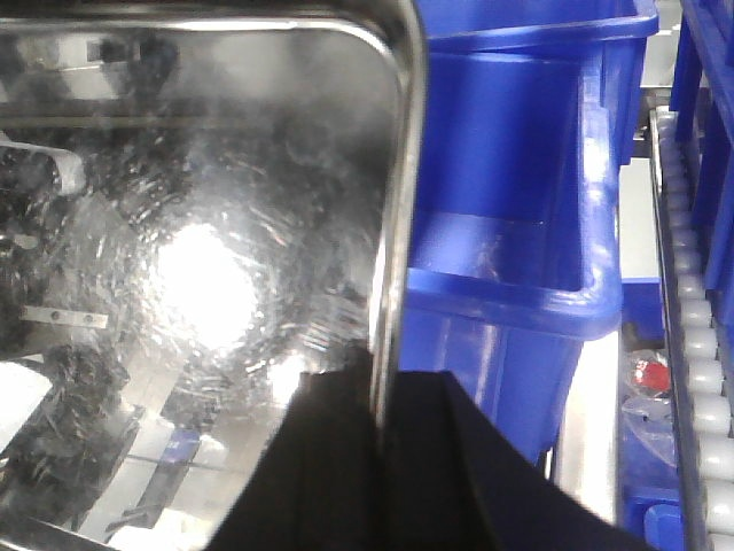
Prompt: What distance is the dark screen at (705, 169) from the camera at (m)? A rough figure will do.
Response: No dark screen in view, so I can't say.

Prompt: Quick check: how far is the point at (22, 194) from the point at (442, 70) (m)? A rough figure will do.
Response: They're about 0.41 metres apart.

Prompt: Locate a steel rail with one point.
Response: (591, 436)

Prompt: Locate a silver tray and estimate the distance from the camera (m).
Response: (196, 229), 0.19 metres

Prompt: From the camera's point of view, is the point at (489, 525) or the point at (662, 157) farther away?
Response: The point at (662, 157).

